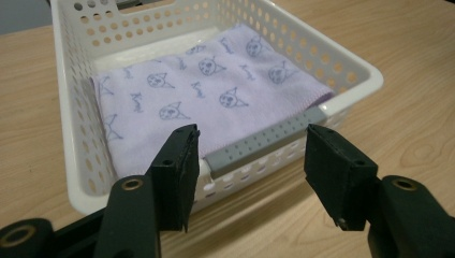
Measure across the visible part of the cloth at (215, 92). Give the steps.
Real size ≈ 18.4 cm
Opposite edges: (105, 131), (293, 65)
Apparent size = √((293 − 105)² + (131 − 65)²) = 199 px
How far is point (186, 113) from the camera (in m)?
0.21
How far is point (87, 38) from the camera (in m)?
0.30
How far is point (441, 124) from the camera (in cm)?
24.3
